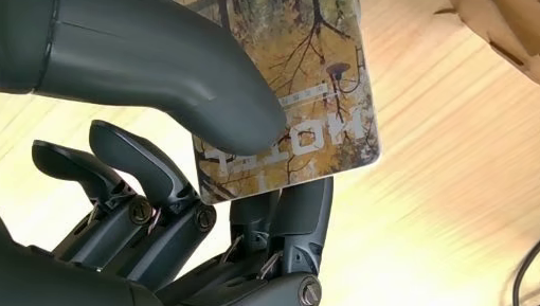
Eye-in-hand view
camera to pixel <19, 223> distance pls 0.262m
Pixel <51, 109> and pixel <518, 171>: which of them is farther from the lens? pixel <518, 171>
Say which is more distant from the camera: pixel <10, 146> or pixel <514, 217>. pixel <514, 217>
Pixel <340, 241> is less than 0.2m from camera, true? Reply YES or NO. NO
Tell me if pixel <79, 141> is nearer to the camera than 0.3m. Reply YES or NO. YES
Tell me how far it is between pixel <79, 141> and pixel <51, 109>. 0.021m
